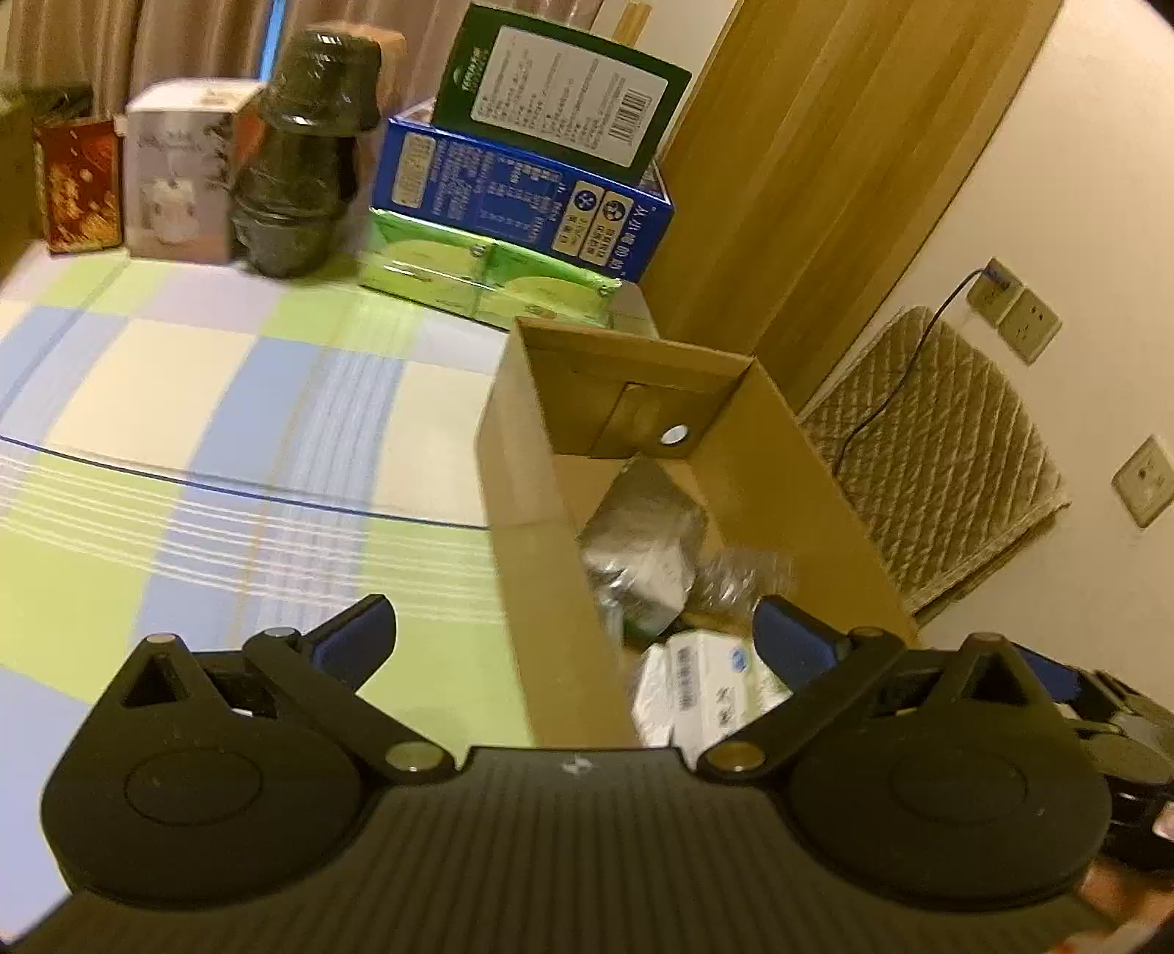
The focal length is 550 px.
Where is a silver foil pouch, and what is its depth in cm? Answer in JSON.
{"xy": [642, 538], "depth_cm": 36.2}
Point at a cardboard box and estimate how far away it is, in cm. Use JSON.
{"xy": [540, 203], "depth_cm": 46.2}
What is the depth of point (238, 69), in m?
0.938
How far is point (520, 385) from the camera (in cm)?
32.6
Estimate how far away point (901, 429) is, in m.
0.731
